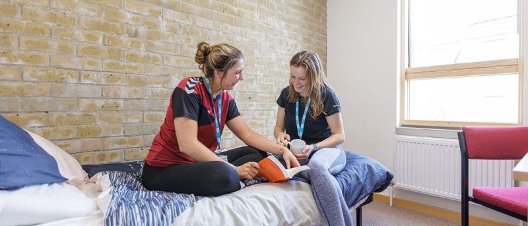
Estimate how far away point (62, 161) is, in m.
1.526
